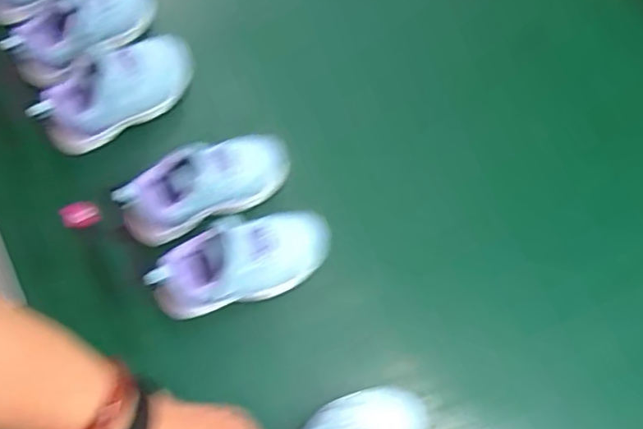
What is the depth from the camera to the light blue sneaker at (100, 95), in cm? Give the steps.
Edge pixels: (44, 130), (190, 53)
Real size across the line of sight ~ 16.5 cm
Apparent size = sqrt((190 - 44)**2 + (130 - 53)**2) = 165 px
Focal length ~ 580 px
Depth = focal length * real size / apparent size = 580 * 16.5 / 165 = 58.0 cm
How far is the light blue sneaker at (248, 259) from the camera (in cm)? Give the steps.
Edge pixels: (145, 283), (330, 236)
Real size across the line of sight ~ 17.2 cm
Apparent size = sqrt((330 - 145)**2 + (283 - 236)**2) = 191 px
Depth = focal length * real size / apparent size = 580 * 17.2 / 191 = 52.2 cm
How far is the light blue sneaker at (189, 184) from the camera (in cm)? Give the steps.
Edge pixels: (122, 219), (286, 150)
Real size across the line of sight ~ 16.9 cm
Apparent size = sqrt((286 - 122)**2 + (219 - 150)**2) = 178 px
Depth = focal length * real size / apparent size = 580 * 16.9 / 178 = 55.1 cm
